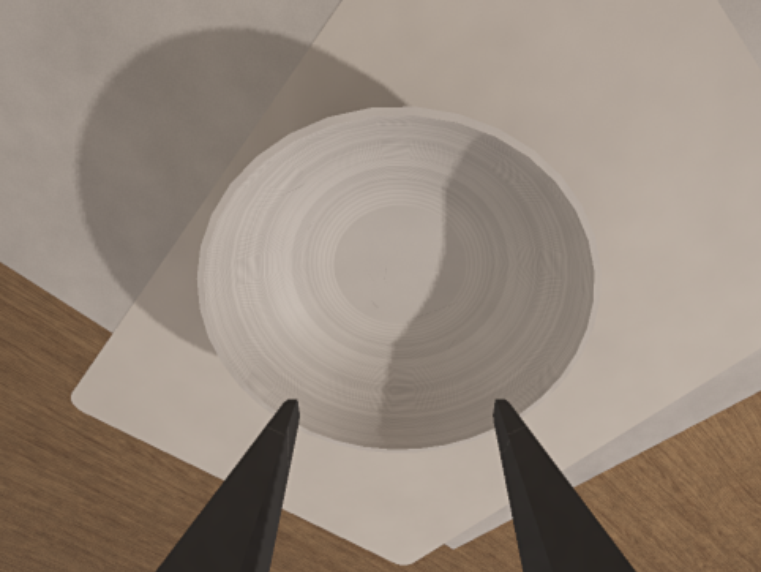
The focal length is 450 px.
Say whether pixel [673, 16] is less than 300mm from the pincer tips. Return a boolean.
true
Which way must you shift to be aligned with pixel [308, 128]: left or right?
Relative to the end effector, pixel [308, 128] falls on the left.
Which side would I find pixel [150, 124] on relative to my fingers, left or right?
From the hand's current position, pixel [150, 124] is to the left.
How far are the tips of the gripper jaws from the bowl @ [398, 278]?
Measured at the fingertips, my distance to the bowl @ [398, 278] is 159mm.
